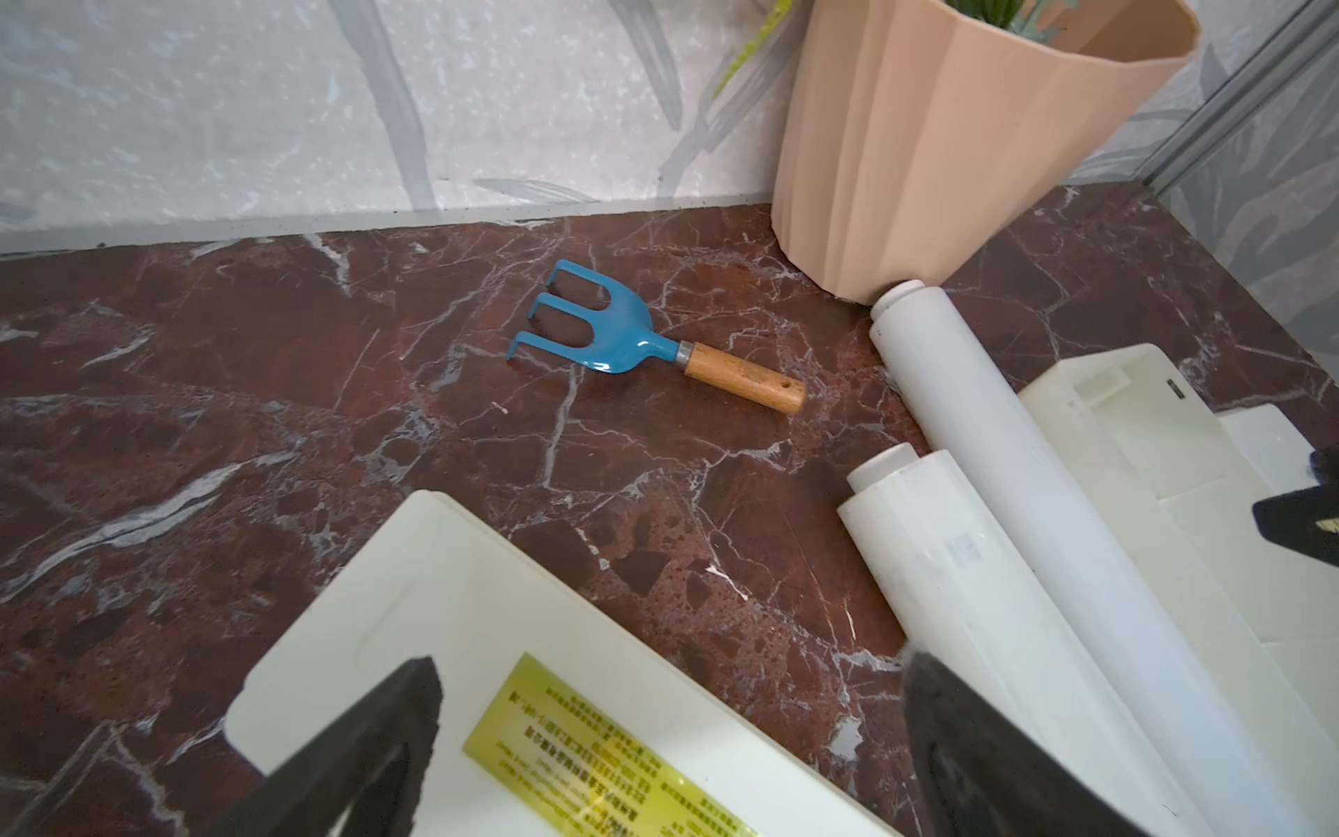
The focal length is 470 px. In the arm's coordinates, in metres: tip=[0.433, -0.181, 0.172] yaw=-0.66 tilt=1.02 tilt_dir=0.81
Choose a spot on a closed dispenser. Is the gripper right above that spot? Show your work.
Closed dispenser: pixel (448, 616)
Spot straight below the gripper: (634, 696)
Offset right in the image ≈ -0.064 m
Offset up in the image ≈ 0.022 m
Image right, in the arm's axes = (cos(yaw), sin(yaw)) = (cos(-0.66), sin(-0.66)) = (0.790, -0.613)
Image up, in the arm's axes = (-sin(yaw), cos(yaw)) = (0.613, 0.790)
Move = offset right × image right + offset up × image up = -0.064 × (0.790, -0.613) + 0.022 × (0.613, 0.790) = (-0.037, 0.057) m
New position = tip + move = (0.433, -0.181) + (-0.037, 0.057) = (0.396, -0.124) m
Length of the move = √((-0.037)² + 0.057²) = 0.068 m
Lined up (within 0.02 m)? 0.068 ≥ 0.02, so no
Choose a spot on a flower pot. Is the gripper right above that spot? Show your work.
Flower pot: pixel (942, 145)
Spot straight below the gripper: (634, 696)
Offset right in the image ≈ 0.153 m
Offset up in the image ≈ 0.240 m
Image right, in the arm's axes = (cos(yaw), sin(yaw)) = (cos(-0.66), sin(-0.66)) = (0.790, -0.613)
Image up, in the arm's axes = (-sin(yaw), cos(yaw)) = (0.613, 0.790)
Move = offset right × image right + offset up × image up = 0.153 × (0.790, -0.613) + 0.240 × (0.613, 0.790) = (0.268, 0.096) m
New position = tip + move = (0.433, -0.181) + (0.268, 0.096) = (0.701, -0.085) m
Length of the move = √(0.268² + 0.096²) = 0.285 m
Lined up (within 0.02 m)? 0.285 ≥ 0.02, so no
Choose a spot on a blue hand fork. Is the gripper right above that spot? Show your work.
Blue hand fork: pixel (616, 333)
Spot straight below the gripper: (634, 696)
Offset right in the image ≈ -0.013 m
Offset up in the image ≈ 0.196 m
Image right, in the arm's axes = (cos(yaw), sin(yaw)) = (cos(-0.66), sin(-0.66)) = (0.790, -0.613)
Image up, in the arm's axes = (-sin(yaw), cos(yaw)) = (0.613, 0.790)
Move = offset right × image right + offset up × image up = -0.013 × (0.790, -0.613) + 0.196 × (0.613, 0.790) = (0.110, 0.163) m
New position = tip + move = (0.433, -0.181) + (0.110, 0.163) = (0.543, -0.018) m
Length of the move = √(0.110² + 0.163²) = 0.197 m
Lined up (within 0.02 m)? 0.197 ≥ 0.02, so no
